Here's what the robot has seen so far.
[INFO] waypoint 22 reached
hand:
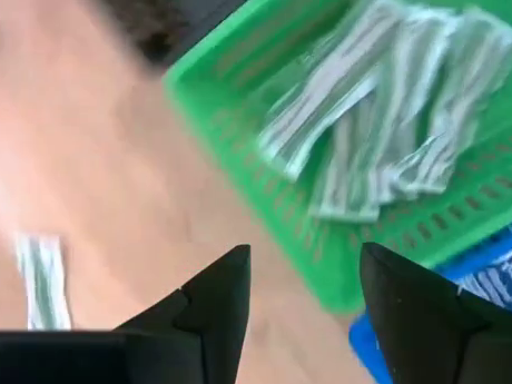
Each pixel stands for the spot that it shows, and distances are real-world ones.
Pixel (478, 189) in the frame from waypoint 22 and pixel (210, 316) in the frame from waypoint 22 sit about 13 centimetres from each other.
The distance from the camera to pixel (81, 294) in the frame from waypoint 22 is 22 centimetres.
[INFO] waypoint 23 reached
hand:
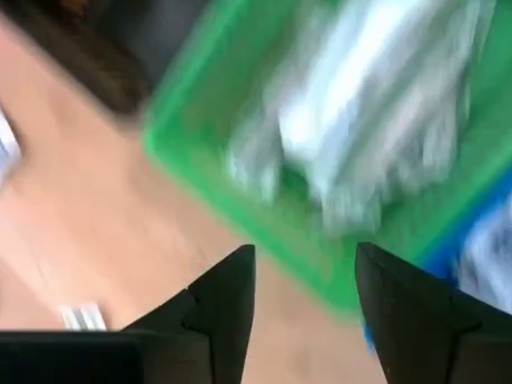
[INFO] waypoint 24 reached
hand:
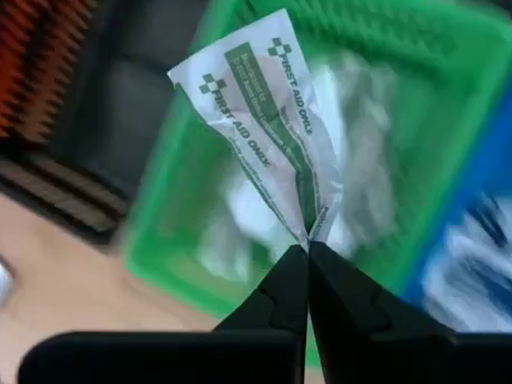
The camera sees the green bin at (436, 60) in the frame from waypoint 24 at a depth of 16 centimetres.
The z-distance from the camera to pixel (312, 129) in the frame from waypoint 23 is 15 centimetres.
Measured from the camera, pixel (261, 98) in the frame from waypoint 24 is 11 centimetres away.
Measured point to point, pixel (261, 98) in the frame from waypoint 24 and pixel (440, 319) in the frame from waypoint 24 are 13 centimetres apart.
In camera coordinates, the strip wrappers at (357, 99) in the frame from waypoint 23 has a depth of 14 centimetres.
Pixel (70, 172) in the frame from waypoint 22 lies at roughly 21 centimetres from the camera.
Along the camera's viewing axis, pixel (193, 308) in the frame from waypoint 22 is 7 centimetres out.
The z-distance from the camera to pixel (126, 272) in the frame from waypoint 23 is 22 centimetres.
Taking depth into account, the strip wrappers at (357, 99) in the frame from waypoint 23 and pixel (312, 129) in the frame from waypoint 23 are 2 centimetres apart.
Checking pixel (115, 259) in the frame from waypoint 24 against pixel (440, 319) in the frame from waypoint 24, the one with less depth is pixel (440, 319) in the frame from waypoint 24.
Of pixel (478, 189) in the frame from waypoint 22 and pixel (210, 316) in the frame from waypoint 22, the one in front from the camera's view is pixel (210, 316) in the frame from waypoint 22.
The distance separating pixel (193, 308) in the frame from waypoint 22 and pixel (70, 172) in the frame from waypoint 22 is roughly 17 centimetres.
